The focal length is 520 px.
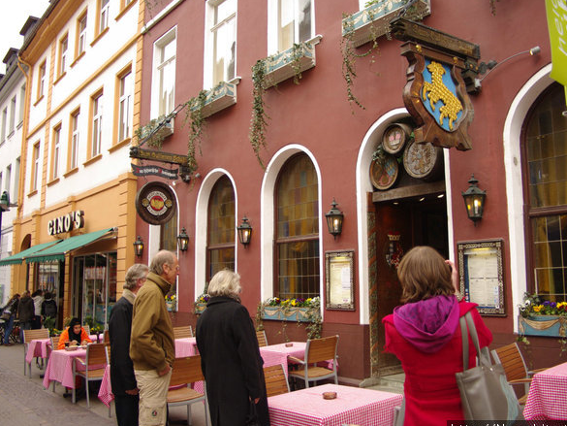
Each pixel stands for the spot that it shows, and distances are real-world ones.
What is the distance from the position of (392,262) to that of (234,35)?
6174mm

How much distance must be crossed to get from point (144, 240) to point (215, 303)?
33.6 ft

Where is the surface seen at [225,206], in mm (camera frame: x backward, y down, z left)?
(-11236, -145, 1236)

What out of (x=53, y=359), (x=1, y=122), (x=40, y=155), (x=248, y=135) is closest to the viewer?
(x=53, y=359)

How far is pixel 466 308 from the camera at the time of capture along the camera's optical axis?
2.47m

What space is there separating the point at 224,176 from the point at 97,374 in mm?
4906

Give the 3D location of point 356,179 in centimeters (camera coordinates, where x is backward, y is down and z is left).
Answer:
(-783, -51, -109)

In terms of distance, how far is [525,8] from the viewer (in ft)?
19.5

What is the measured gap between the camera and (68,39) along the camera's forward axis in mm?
19838

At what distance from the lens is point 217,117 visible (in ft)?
36.6

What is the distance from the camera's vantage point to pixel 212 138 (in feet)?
37.0

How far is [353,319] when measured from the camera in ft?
25.0

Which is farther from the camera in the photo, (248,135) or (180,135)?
(180,135)

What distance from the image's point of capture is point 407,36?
17.5 ft

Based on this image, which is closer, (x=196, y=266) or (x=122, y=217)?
(x=196, y=266)

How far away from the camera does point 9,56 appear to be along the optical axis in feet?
95.0

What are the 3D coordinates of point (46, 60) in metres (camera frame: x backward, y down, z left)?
(-22.04, -6.29, 9.81)

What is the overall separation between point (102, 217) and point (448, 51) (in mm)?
12422

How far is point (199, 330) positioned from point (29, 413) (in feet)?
16.2

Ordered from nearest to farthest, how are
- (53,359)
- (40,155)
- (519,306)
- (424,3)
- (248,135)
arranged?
(519,306), (424,3), (53,359), (248,135), (40,155)

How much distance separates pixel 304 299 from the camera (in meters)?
8.89

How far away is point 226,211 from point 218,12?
179 inches

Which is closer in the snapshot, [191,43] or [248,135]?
[248,135]
